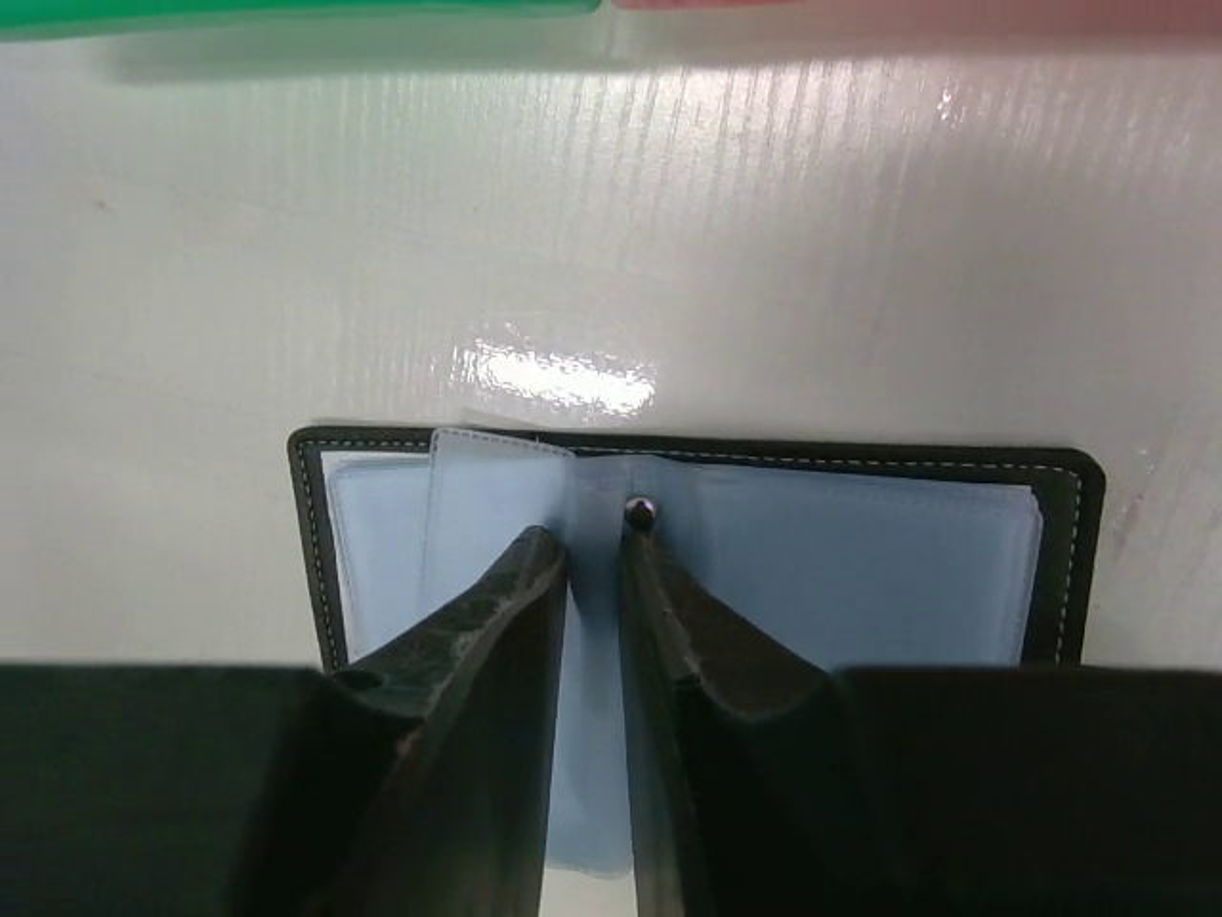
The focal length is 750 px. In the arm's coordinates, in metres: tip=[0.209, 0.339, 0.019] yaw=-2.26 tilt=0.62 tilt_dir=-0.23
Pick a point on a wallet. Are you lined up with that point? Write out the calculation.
Wallet: at (867, 554)
Where the gripper would land if it went straight down: (594, 544)
Error right in the picture ≈ 0.051 m
Error up in the picture ≈ 0.004 m
Picture right, in the arm's axes = (cos(yaw), sin(yaw)) = (cos(-2.26), sin(-2.26)) = (-0.636, -0.772)
Picture up, in the arm's axes = (-sin(yaw), cos(yaw)) = (0.772, -0.636)
Move = error right · picture right + error up · picture up = 0.051 · (-0.636, -0.772) + 0.004 · (0.772, -0.636) = (-0.029, -0.042) m
New position = tip + move = (0.209, 0.339) + (-0.029, -0.042) = (0.180, 0.297) m
Length of the move = √((-0.029)² + (-0.042)²) = 0.051 m
Lined up (within 0.02 m)? 0.051 ≥ 0.02, so no
